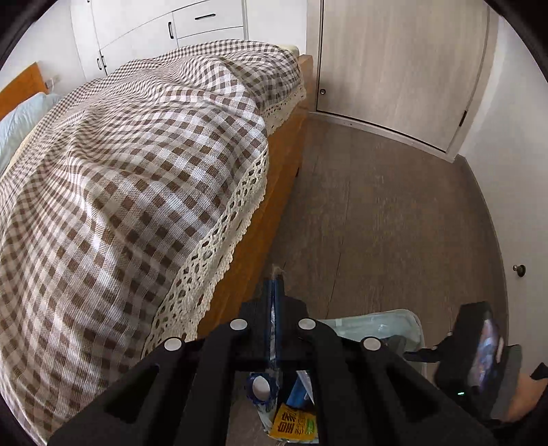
[request] How far would I have to move to get from pixel (x=342, y=148) to the pale door seen at (x=393, y=69) in a straight line? No need to be exact. Tell me briefly.
[reply] roughly 20 inches
[request] Identify the one closer to the camera: the pale door seen at (x=393, y=69) or pixel (x=256, y=265). Tell me briefly.
[reply] Going with pixel (x=256, y=265).
[request] How do pixel (x=151, y=250) and pixel (x=321, y=183) compare, which is closer to the camera? Answer in a sentence.
[reply] Pixel (x=151, y=250) is closer.
